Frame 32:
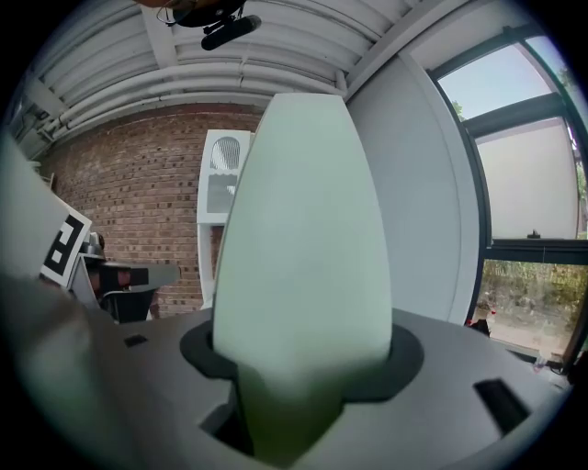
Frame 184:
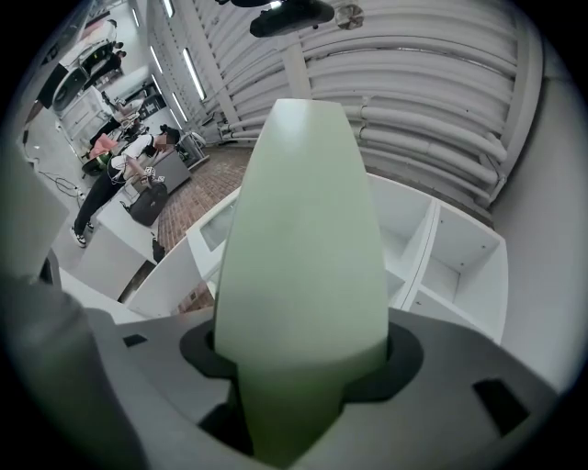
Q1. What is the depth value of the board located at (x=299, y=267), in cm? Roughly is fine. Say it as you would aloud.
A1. five centimetres

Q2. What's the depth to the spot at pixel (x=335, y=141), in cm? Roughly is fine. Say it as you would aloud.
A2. eight centimetres

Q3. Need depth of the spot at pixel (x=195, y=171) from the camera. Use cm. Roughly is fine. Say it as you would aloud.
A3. two hundred fifteen centimetres

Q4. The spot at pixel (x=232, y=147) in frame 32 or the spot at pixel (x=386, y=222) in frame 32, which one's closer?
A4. the spot at pixel (x=232, y=147) in frame 32

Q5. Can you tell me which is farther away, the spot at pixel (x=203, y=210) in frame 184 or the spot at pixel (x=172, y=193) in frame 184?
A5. the spot at pixel (x=172, y=193) in frame 184

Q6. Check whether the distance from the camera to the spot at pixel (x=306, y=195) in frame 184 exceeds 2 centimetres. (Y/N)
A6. Y

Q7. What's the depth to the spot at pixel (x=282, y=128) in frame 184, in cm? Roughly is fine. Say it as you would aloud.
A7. eight centimetres

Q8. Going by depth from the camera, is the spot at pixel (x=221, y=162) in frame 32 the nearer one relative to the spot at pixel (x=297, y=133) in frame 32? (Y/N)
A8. N

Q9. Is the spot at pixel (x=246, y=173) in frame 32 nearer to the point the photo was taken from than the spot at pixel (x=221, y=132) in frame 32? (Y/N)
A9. Y

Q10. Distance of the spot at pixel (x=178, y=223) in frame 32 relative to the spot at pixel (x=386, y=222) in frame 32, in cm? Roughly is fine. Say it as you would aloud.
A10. one hundred sixty-four centimetres

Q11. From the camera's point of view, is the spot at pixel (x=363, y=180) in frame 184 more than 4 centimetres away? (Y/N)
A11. Y

